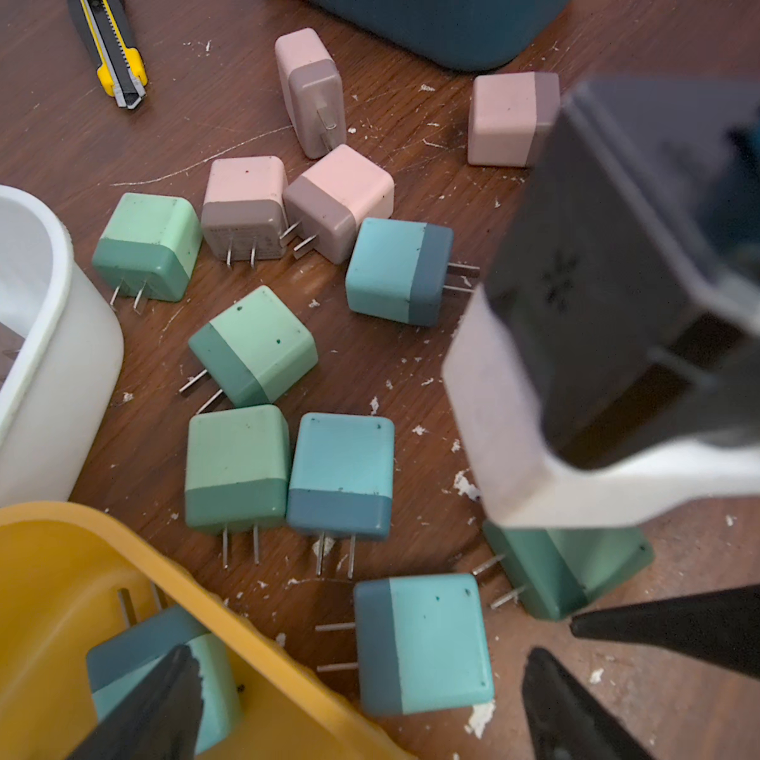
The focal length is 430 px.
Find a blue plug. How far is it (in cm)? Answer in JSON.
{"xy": [430, 643], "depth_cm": 14.5}
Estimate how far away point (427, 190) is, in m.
0.248
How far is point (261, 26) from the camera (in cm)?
30.7
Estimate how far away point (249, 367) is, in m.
0.188
